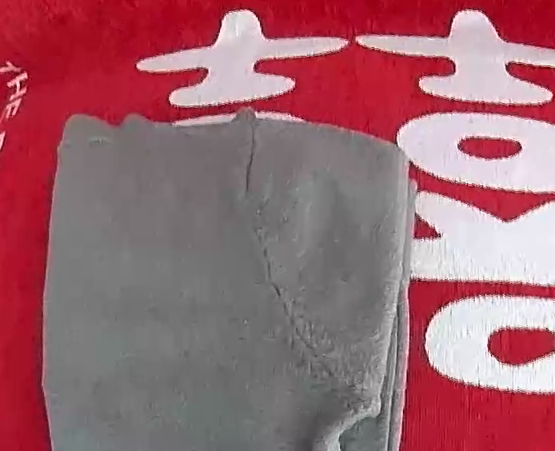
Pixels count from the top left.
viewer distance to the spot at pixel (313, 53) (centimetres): 39
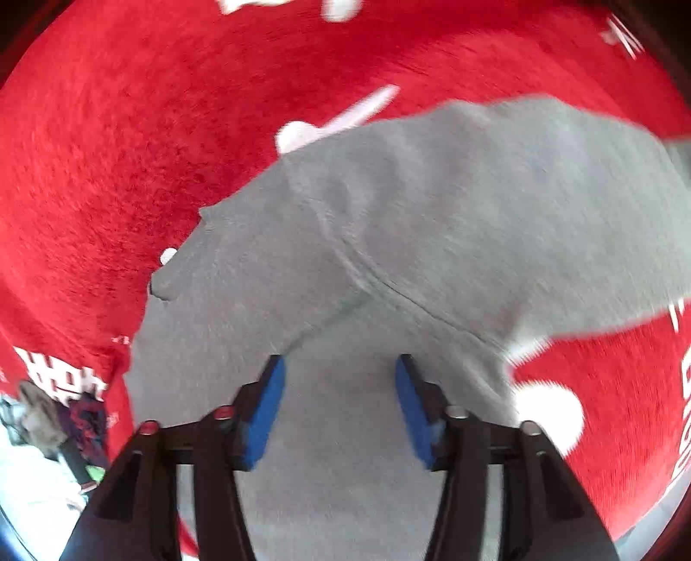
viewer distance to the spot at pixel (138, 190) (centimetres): 19
